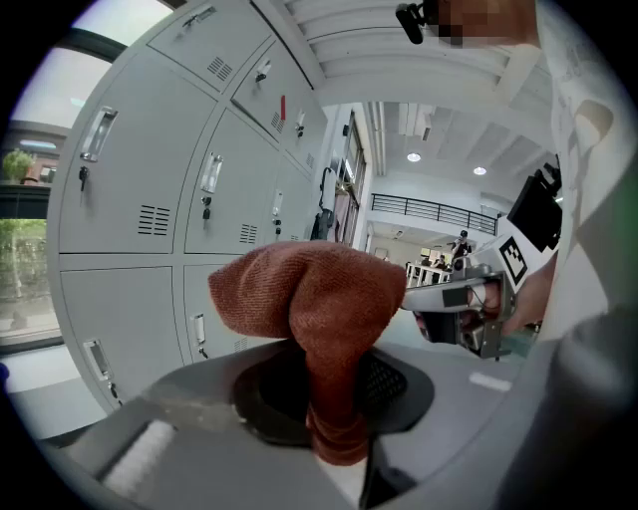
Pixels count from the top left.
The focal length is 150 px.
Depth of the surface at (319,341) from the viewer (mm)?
62 mm.
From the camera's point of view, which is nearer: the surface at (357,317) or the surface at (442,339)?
The closer one is the surface at (357,317).
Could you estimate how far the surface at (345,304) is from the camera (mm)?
It's 66 mm away.
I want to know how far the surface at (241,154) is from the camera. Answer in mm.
389 mm or so.
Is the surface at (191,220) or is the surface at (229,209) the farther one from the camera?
The surface at (229,209) is deeper.
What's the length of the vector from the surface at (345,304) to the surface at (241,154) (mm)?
My estimate is 542 mm.
